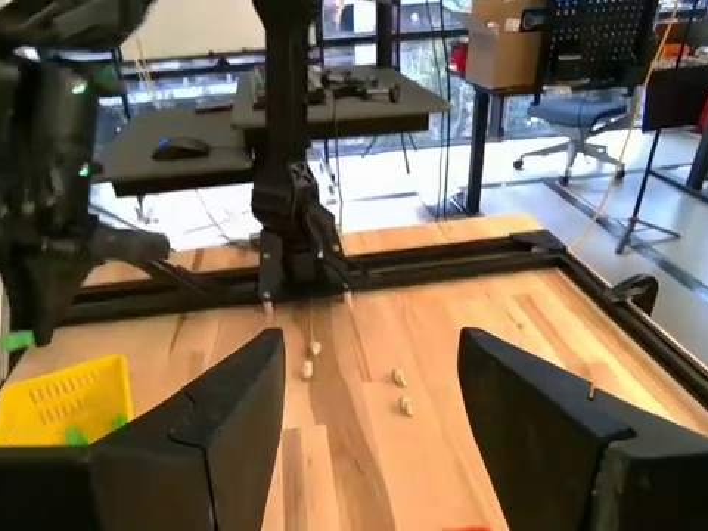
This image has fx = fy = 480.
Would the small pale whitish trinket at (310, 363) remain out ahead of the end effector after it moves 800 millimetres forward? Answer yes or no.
no
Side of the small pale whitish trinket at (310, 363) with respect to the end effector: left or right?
left
